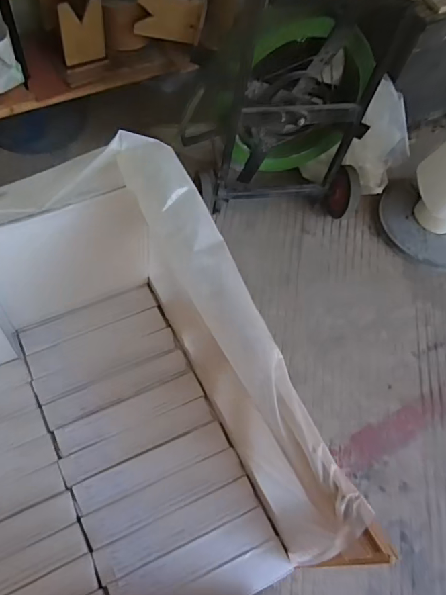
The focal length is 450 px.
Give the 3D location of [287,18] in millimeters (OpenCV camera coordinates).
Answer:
(188, -865, 1487)

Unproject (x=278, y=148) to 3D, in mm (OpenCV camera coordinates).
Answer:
(199, -566, 1795)

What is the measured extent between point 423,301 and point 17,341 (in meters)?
1.45

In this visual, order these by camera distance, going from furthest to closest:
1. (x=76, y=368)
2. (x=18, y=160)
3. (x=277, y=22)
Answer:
(x=18, y=160)
(x=277, y=22)
(x=76, y=368)

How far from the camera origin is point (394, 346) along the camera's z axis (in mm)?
1657

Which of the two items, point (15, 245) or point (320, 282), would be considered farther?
point (320, 282)

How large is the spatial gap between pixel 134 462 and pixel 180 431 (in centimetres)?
11.0

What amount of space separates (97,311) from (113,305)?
41mm

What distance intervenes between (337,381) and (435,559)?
56.0 cm

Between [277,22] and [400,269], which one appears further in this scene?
[400,269]

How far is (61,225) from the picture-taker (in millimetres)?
841

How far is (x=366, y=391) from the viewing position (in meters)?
1.49

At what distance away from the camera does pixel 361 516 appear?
556 mm

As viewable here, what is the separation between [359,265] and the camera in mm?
1838

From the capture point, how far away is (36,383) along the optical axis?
0.91 metres

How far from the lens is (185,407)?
0.93 meters

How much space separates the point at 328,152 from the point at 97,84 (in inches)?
39.56

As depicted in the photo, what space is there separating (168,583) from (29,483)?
1.030ft

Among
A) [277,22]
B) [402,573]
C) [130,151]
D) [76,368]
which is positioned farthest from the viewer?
[277,22]

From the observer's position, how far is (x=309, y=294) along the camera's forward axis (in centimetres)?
169.3

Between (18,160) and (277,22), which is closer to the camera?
(277,22)

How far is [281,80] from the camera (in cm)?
146.4

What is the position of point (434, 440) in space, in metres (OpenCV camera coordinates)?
(0.662, 0.459, 1.506)
